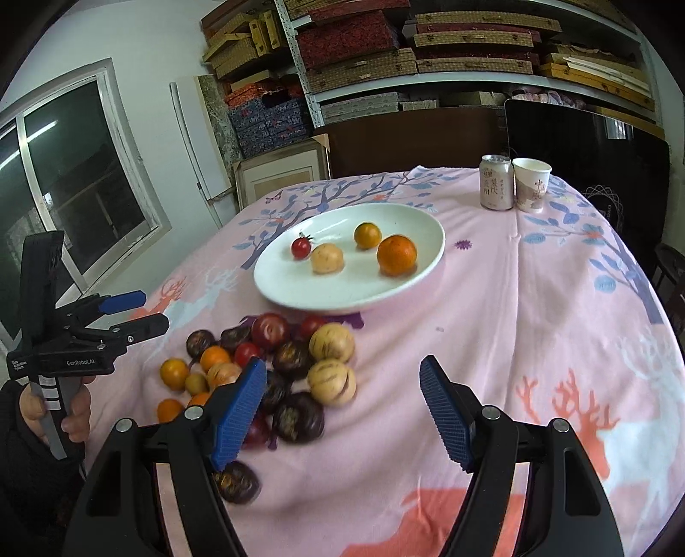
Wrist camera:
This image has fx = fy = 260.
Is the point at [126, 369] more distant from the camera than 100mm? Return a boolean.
true

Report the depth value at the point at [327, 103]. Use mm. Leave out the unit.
1107

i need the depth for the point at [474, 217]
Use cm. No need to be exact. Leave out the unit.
39

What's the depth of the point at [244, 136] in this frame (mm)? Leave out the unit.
1396

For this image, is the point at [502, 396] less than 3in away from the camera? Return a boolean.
false

